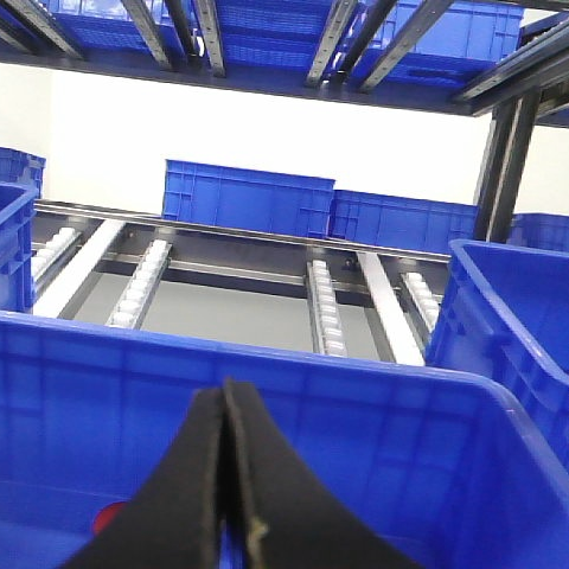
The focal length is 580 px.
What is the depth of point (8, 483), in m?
0.48
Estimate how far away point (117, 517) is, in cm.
7.1
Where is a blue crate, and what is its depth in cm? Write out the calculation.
Location: (253, 200)
Edge pixels: (165, 189), (328, 209)
Size in the image = sqrt((328 - 165)^2 + (209 - 189)^2) = 164 px
Actual size ≈ 36.5 cm
Depth = focal length * actual size / size in the image = 580 * 36.5 / 164 = 129.1 cm
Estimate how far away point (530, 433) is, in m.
0.37
